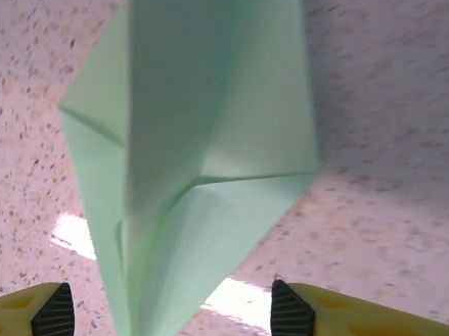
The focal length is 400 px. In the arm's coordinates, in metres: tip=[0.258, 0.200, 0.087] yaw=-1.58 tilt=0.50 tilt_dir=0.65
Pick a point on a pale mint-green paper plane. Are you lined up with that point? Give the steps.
Pale mint-green paper plane: at (187, 113)
Spot straight below the gripper: (232, 224)
Gap right in the picture ≈ -0.018 m
Gap up in the picture ≈ 0.046 m
Picture right, in the arm's axes = (cos(yaw), sin(yaw)) = (cos(-1.58), sin(-1.58)) = (-0.009, -1.000)
Picture up, in the arm's axes = (-sin(yaw), cos(yaw)) = (1.000, -0.009)
Move = gap right × picture right + gap up × picture up = -0.018 × (-0.009, -1.000) + 0.046 × (1.000, -0.009) = (0.046, 0.018) m
Target = tip + move = (0.258, 0.200) + (0.046, 0.018) = (0.304, 0.218) m
Distance to move = √(0.046² + 0.018²) = 0.049 m
Lined up (within 0.02 m)? 0.049 ≥ 0.02, so no
